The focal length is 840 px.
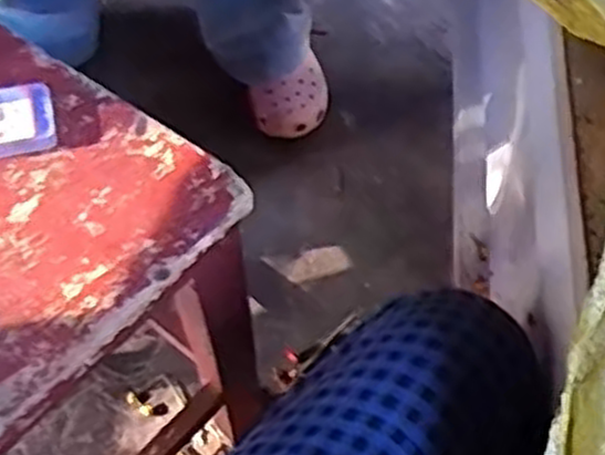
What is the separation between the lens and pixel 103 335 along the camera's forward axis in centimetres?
50.2

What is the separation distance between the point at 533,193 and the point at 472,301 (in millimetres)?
177

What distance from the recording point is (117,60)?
125.3cm

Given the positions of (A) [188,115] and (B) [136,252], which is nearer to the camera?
(B) [136,252]

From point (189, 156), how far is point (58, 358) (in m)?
0.155

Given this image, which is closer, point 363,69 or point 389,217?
point 389,217

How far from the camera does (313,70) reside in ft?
3.908

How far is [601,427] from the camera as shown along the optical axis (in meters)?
0.403

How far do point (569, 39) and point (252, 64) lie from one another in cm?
66.1

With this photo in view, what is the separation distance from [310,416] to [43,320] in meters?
0.164

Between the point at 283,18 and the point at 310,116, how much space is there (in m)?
0.143

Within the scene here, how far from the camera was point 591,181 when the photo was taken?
479mm

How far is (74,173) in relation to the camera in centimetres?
56.2

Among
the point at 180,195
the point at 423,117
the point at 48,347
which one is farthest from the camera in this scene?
the point at 423,117

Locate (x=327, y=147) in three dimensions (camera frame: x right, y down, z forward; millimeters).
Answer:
(36, -112, 1180)

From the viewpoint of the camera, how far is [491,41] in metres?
0.806

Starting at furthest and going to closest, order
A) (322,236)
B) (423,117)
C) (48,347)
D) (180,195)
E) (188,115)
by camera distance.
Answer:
(188,115)
(423,117)
(322,236)
(180,195)
(48,347)

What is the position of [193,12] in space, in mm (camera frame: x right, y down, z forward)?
(-160, -313, 1224)

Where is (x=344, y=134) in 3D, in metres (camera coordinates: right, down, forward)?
(0.060, -0.133, 1.197)

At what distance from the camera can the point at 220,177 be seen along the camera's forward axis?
0.559m

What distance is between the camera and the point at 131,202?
21.53 inches

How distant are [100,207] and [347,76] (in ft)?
2.526

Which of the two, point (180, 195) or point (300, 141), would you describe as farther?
point (300, 141)
